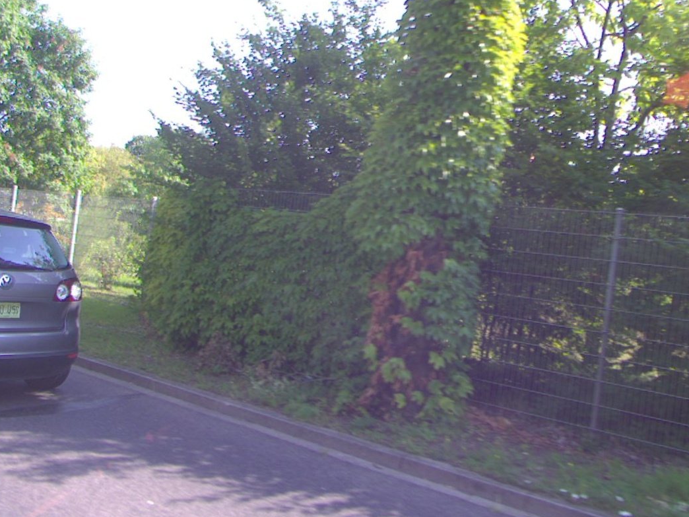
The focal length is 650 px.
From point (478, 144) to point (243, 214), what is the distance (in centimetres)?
360

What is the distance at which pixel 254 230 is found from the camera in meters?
7.68

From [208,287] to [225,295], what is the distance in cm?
29

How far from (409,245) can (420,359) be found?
97 centimetres

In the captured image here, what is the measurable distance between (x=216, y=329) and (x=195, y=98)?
2982mm

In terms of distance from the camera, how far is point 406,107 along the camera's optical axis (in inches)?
223

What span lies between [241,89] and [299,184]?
1.45 meters

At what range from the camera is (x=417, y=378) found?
18.6 ft

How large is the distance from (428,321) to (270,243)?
2.58m

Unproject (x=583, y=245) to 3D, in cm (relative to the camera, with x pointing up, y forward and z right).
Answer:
(15, 771, 291)

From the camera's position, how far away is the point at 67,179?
2134 cm

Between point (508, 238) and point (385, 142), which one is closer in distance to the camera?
point (385, 142)

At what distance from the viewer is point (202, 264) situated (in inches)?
323

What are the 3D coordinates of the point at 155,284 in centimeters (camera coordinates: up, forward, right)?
(-38, 1033, -288)

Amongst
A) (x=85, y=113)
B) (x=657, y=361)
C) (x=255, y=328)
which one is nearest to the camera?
(x=657, y=361)

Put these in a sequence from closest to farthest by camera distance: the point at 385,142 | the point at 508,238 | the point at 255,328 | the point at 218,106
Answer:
the point at 385,142 → the point at 508,238 → the point at 255,328 → the point at 218,106

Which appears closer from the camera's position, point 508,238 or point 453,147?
point 453,147

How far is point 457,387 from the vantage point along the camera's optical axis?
19.2 ft

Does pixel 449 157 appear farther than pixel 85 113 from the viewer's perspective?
No

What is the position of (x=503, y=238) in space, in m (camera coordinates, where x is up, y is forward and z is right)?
(0.21, 6.82, 1.70)

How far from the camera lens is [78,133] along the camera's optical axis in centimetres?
2128

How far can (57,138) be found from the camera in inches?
855

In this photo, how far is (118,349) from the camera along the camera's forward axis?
806 cm
